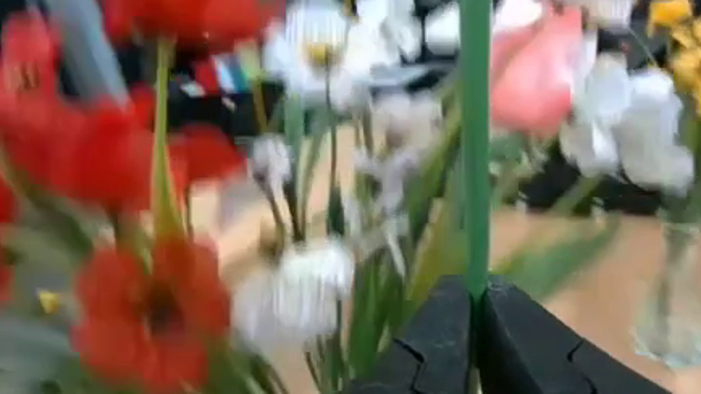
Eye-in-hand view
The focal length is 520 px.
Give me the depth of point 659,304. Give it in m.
0.442 meters.
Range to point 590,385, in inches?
2.3 inches.
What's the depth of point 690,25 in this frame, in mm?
294 millimeters.
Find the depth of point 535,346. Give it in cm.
6.9 centimeters.
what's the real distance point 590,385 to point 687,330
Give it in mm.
490 millimeters.
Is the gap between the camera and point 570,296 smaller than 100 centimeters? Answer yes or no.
Yes.
